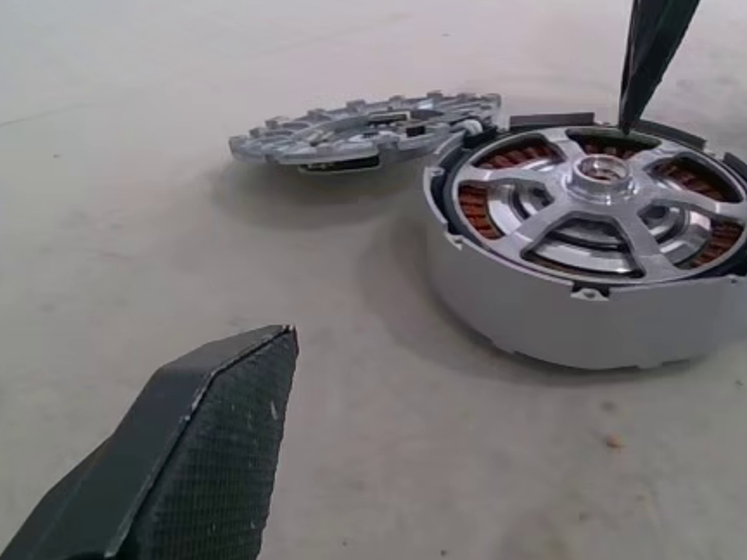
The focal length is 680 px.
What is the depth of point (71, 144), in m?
0.250
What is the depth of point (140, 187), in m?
0.229
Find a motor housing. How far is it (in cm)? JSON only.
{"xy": [590, 330], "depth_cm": 15.4}
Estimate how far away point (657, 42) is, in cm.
19.1
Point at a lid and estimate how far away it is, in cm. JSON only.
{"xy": [360, 135], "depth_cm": 21.8}
